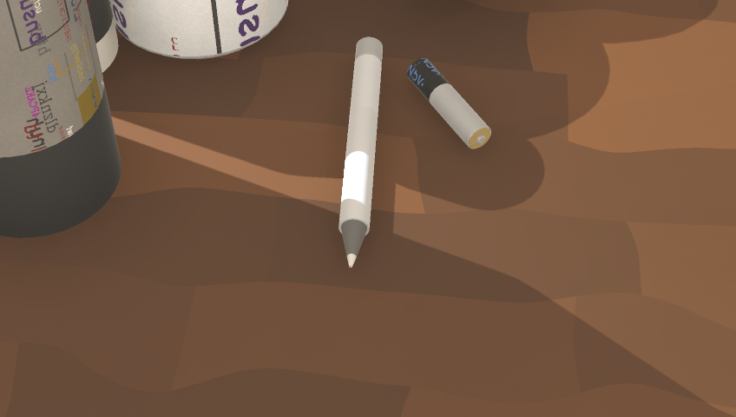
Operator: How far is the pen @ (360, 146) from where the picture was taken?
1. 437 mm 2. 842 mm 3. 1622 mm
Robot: 1. 437 mm
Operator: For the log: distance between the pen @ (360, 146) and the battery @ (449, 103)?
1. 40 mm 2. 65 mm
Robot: 1. 40 mm
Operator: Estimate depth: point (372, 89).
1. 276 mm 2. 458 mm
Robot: 2. 458 mm
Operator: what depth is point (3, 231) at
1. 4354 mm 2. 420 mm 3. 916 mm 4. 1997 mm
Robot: 2. 420 mm
